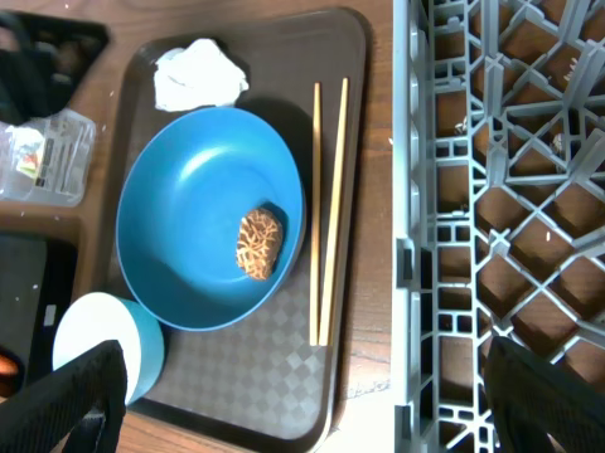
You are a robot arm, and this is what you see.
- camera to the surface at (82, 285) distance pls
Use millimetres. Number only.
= 488
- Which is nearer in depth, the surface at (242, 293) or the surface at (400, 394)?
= surface at (400, 394)
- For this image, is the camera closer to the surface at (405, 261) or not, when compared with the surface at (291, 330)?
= Yes
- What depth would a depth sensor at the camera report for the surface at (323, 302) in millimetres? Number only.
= 355
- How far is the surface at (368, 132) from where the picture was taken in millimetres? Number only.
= 368
